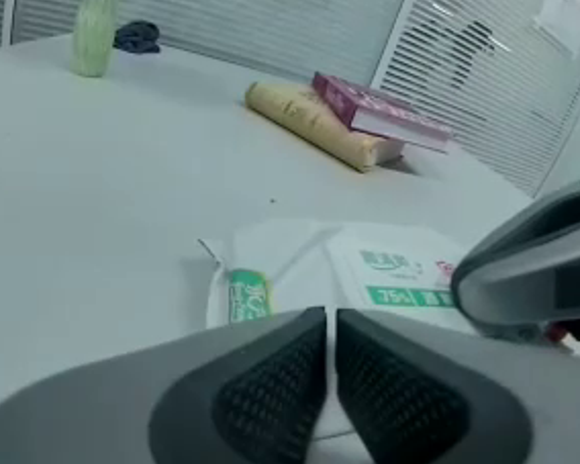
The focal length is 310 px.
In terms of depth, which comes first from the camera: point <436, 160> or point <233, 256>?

Pretty sure it's point <233, 256>.

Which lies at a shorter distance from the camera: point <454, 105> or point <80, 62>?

Point <80, 62> is closer to the camera.

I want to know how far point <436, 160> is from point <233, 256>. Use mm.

Straight line: 511 mm.

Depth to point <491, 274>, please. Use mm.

117 mm from the camera.

